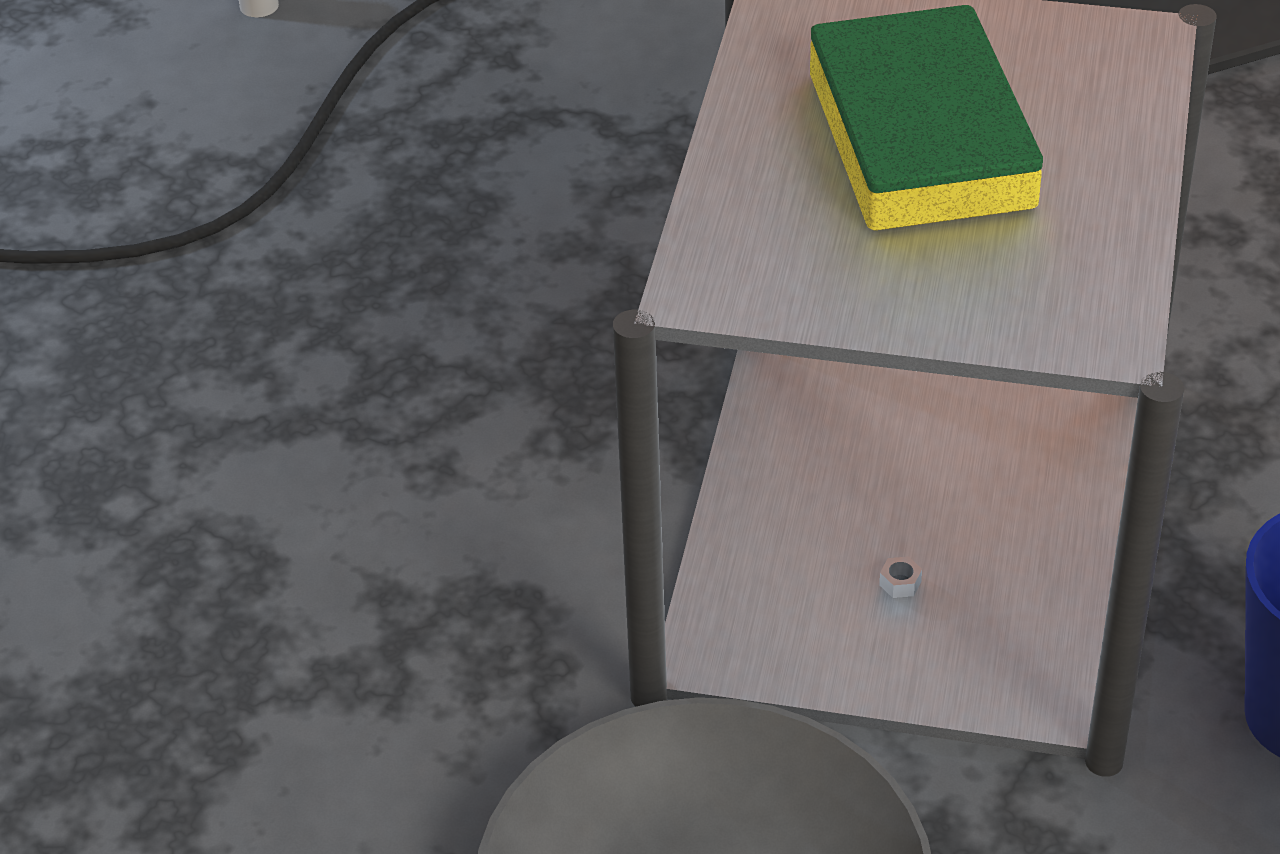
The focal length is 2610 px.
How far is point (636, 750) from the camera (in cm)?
105.9
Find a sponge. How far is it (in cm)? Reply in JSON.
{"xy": [924, 117], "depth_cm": 99.9}
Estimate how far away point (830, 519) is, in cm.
116.8
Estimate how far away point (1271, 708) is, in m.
1.055
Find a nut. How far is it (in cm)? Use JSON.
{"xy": [900, 569], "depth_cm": 114.0}
